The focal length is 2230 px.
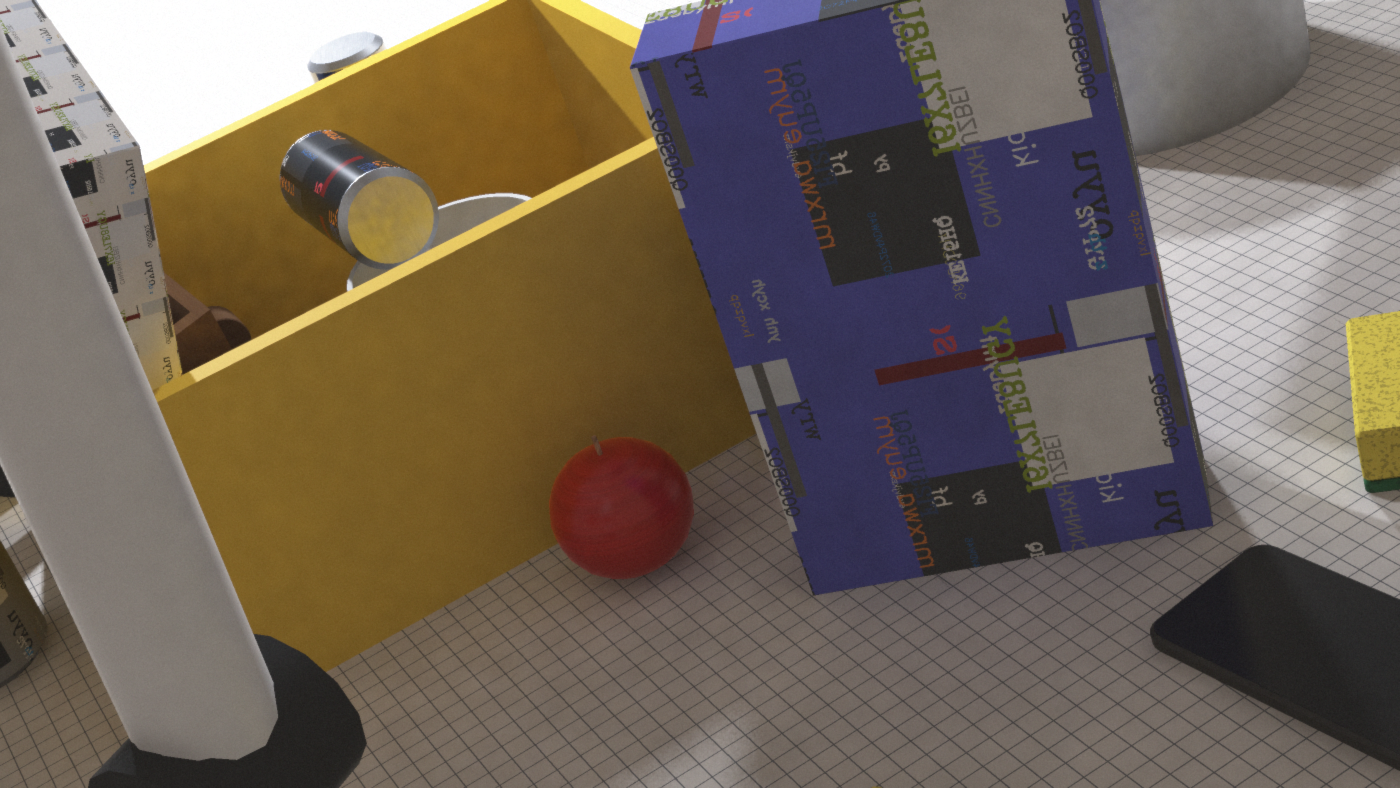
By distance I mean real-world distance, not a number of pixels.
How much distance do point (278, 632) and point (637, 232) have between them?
260 millimetres

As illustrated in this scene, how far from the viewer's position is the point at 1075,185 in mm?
898

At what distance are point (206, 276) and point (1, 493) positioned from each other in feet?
0.650

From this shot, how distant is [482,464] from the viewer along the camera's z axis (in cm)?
109.4

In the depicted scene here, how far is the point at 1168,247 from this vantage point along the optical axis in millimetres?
1193

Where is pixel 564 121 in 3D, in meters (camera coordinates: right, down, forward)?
(-0.083, -0.167, 1.369)

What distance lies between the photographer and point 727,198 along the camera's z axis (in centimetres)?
91.9

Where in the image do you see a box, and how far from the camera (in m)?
(929, 275), 0.928 m

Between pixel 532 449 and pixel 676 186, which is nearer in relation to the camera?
pixel 676 186

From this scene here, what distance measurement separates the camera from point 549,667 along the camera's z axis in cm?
104.2

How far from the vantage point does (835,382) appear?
962mm

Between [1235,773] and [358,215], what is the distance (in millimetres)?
521

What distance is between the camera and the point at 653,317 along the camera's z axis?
3.639 ft

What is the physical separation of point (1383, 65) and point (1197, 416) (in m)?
0.351

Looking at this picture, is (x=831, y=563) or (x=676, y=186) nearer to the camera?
(x=676, y=186)

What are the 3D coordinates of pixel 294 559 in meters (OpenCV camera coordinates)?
(-0.194, 0.079, 1.066)

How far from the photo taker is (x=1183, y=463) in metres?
0.964

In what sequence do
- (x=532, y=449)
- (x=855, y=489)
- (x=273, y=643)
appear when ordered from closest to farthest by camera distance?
1. (x=273, y=643)
2. (x=855, y=489)
3. (x=532, y=449)
